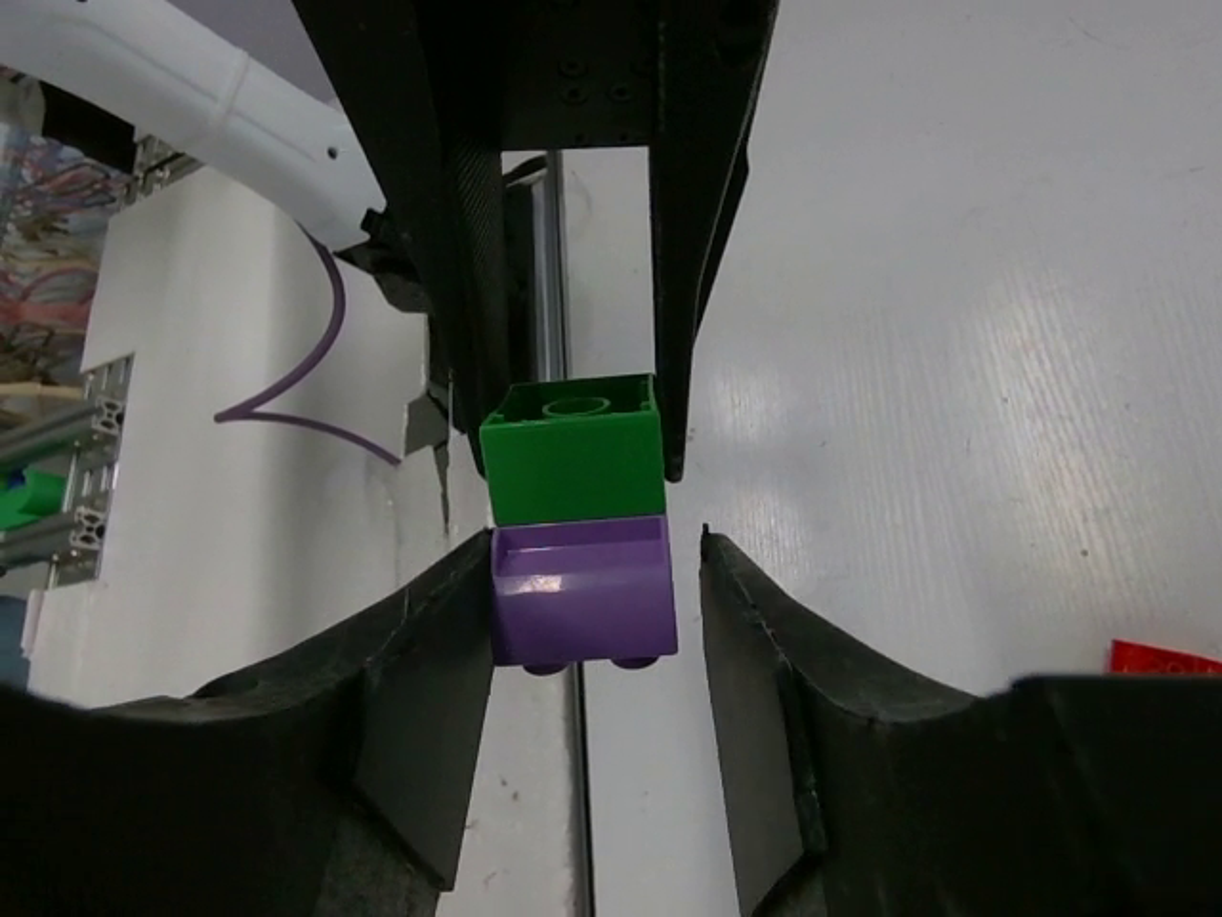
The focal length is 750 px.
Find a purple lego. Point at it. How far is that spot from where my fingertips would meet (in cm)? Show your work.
Where the fingertips would meet: pixel (599, 548), depth ≈ 14.9 cm
Purple lego: pixel (583, 587), depth ≈ 12.8 cm
Ahead = object depth − fingertip depth = 12.8 − 14.9 = -2.1 cm
Right of the fingertips ≈ -0.2 cm
Down from the fingertips ≈ 0.4 cm
Straight-line distance = √(ahead² + right² + down²) = √((-2.1)² + (-0.2)² + 0.4²) = 2.1 cm
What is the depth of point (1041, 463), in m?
0.385
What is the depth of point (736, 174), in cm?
13.5
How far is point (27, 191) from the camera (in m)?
2.064
